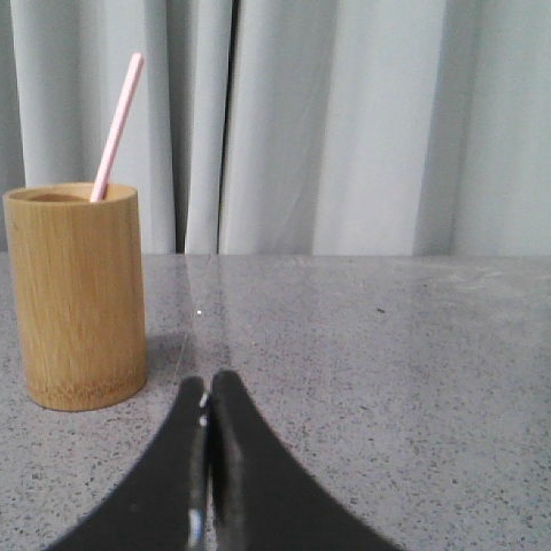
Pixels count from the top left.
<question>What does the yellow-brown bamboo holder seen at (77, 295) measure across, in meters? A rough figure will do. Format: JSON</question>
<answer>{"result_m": 0.08}</answer>
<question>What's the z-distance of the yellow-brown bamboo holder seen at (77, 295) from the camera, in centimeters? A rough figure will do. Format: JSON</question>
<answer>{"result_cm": 33}</answer>
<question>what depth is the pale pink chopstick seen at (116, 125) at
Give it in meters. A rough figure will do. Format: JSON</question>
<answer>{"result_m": 0.39}</answer>
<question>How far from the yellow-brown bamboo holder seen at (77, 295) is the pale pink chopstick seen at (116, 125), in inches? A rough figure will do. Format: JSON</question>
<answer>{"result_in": 5}</answer>
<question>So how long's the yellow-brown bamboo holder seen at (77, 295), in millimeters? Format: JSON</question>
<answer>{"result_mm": 150}</answer>
